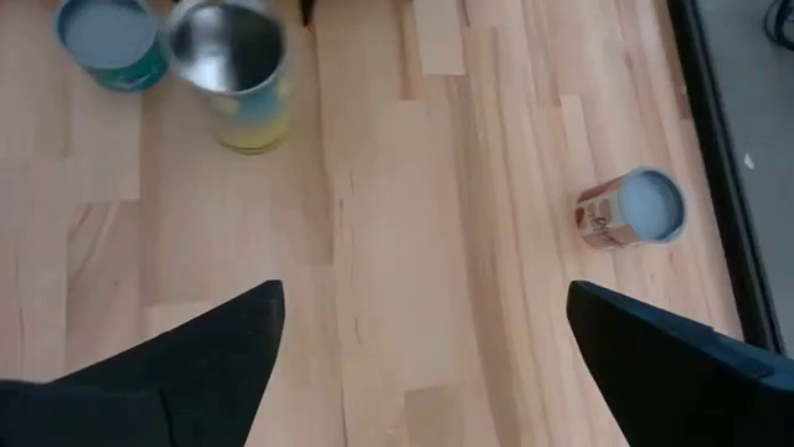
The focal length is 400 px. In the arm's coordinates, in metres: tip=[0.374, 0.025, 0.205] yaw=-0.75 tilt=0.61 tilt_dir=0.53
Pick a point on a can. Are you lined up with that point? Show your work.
Can: pixel (633, 209)
Spot straight below the gripper: (353, 309)
Error right in the image ≈ 0.218 m
Error up in the image ≈ 0.077 m
Image right, in the arm's axes = (cos(yaw), sin(yaw)) = (cos(-0.75), sin(-0.75)) = (0.732, -0.682)
Image up, in the arm's axes = (-sin(yaw), cos(yaw)) = (0.682, 0.732)
Move = error right × image right + error up × image up = 0.218 × (0.732, -0.682) + 0.077 × (0.682, 0.732) = (0.212, -0.092) m
Goal = tip + move = (0.374, 0.025) + (0.212, -0.092) = (0.586, -0.067) m
Distance to move = √(0.212² + (-0.092)²) = 0.231 m
Lined up (within 0.02 m)? 0.231 ≥ 0.02, so no
